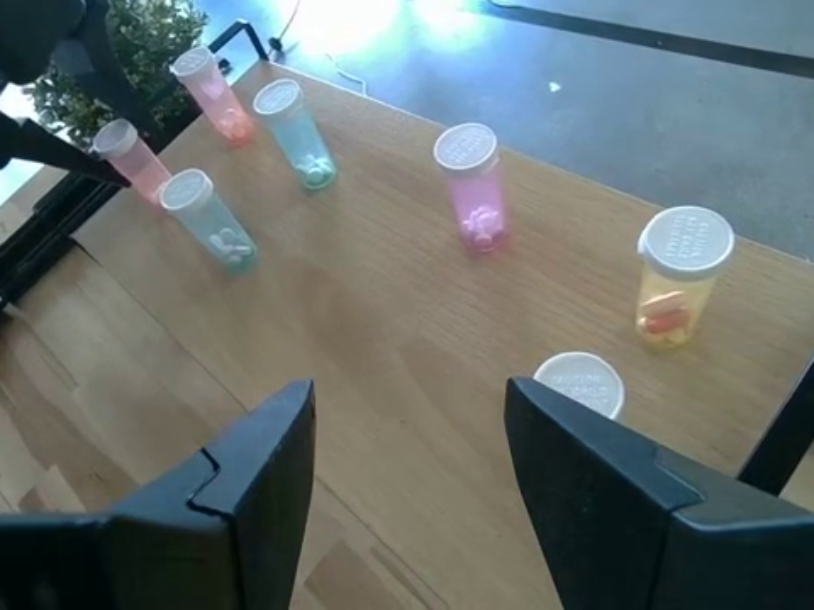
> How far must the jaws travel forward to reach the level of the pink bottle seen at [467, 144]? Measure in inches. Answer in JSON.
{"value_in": 5.6}
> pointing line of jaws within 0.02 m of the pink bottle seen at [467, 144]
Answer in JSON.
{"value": false}
